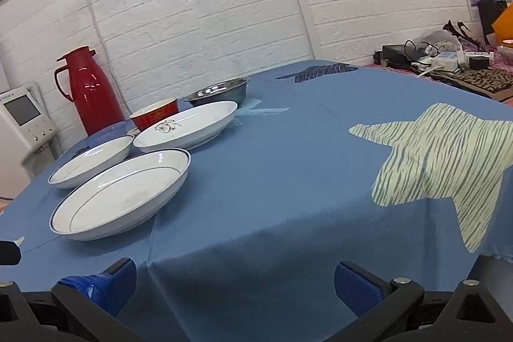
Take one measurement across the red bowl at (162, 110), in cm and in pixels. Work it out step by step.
True span ≈ 9.6 cm
Opposite edges: (134, 123), (177, 102)
Apparent span = √((177 − 134)² + (123 − 102)²) = 48 px
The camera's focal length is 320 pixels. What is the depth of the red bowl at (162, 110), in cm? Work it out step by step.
Depth = focal length × true span / apparent span = 320 × 9.6 / 48 = 64.0 cm
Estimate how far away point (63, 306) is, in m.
0.070
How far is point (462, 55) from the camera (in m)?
0.749
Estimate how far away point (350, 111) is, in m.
0.410
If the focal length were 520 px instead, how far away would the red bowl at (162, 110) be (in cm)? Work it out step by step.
Depth = focal length × true span / apparent span = 520 × 9.6 / 48 = 104.0 cm
